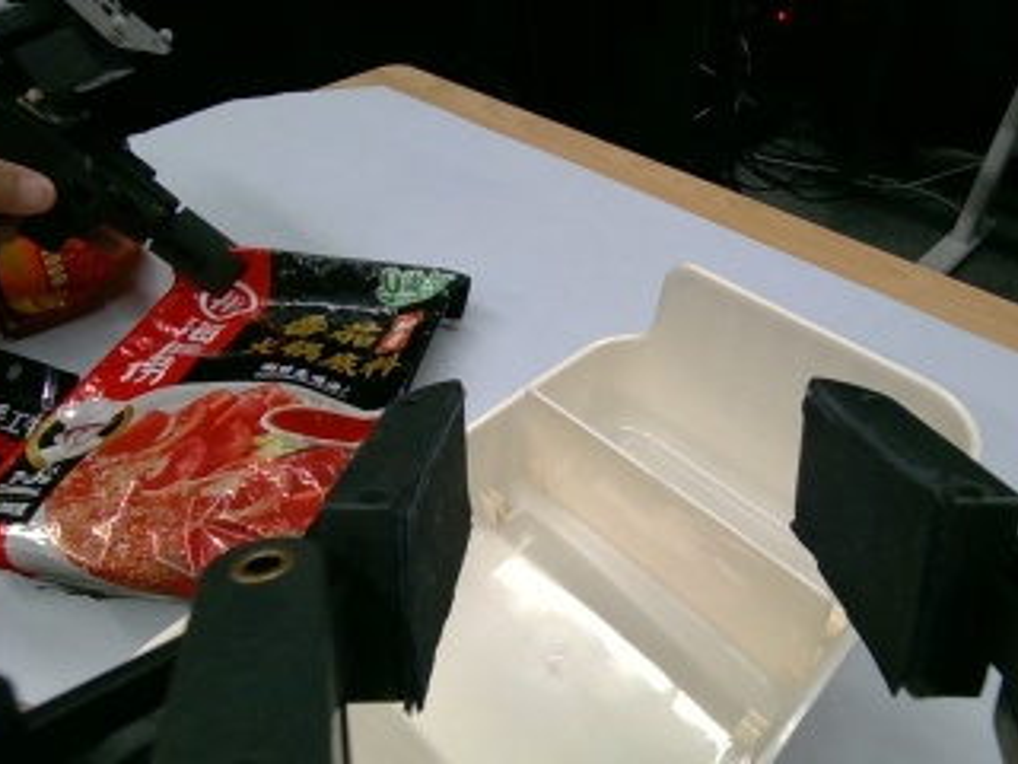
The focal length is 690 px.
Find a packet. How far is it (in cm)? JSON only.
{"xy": [186, 459], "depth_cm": 25.8}
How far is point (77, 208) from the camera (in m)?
0.298
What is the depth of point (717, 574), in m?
0.229
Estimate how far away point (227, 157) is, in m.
0.516
